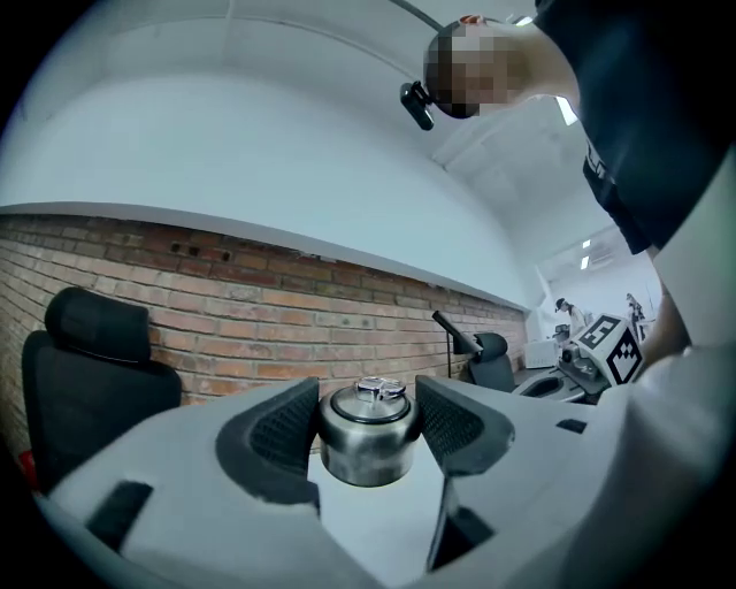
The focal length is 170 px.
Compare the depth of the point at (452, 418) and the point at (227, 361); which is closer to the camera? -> The point at (452, 418)
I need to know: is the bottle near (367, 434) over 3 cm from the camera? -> Yes
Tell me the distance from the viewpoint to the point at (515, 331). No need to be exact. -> 162 cm
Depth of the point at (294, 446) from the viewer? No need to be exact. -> 6 cm
